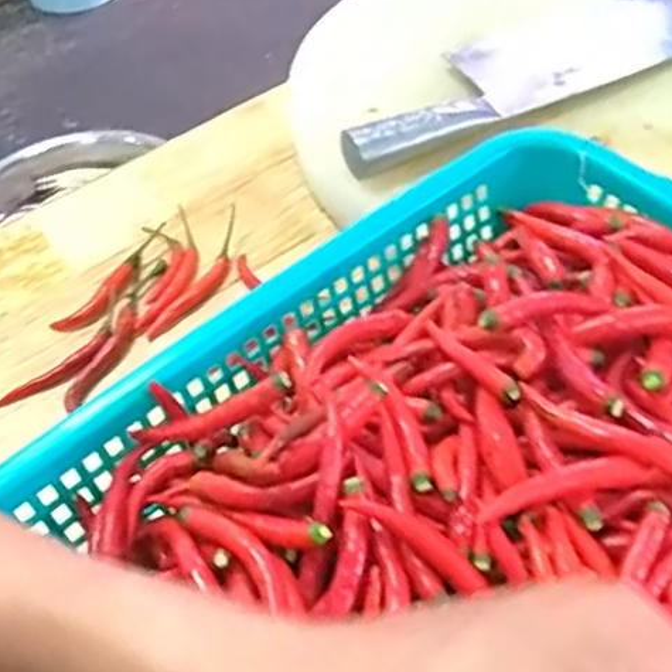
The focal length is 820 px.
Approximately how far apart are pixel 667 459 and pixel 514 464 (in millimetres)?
55

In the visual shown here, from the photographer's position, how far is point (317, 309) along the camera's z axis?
40.7cm

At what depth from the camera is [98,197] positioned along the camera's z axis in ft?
1.979

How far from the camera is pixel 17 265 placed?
1.865 feet

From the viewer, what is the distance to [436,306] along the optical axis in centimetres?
38.2

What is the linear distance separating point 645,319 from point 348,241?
0.144m

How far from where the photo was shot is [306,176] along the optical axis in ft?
2.005

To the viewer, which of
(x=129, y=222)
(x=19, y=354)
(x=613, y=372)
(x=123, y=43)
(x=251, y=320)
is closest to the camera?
(x=613, y=372)

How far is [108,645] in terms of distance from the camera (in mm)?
201

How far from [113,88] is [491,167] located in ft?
6.001

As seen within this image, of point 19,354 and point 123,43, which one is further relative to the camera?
point 123,43

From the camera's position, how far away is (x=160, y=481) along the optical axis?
1.149ft

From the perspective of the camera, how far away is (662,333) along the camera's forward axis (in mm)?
339

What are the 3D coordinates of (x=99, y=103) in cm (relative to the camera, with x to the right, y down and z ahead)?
(-58.8, -57.8, 206.4)

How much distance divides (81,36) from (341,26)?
5.322ft

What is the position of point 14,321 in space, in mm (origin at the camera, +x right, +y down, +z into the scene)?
(-208, -9, 539)

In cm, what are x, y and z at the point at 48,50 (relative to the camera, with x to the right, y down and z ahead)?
(-70.7, -70.4, 204.4)

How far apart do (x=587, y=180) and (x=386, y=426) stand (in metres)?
0.202

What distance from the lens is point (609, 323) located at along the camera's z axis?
1.118ft

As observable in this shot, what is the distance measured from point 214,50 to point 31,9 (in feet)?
1.538

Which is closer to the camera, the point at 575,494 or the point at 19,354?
the point at 575,494

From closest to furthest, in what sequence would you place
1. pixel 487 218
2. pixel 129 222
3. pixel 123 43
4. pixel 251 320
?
pixel 251 320
pixel 487 218
pixel 129 222
pixel 123 43

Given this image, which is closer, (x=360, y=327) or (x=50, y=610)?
(x=50, y=610)
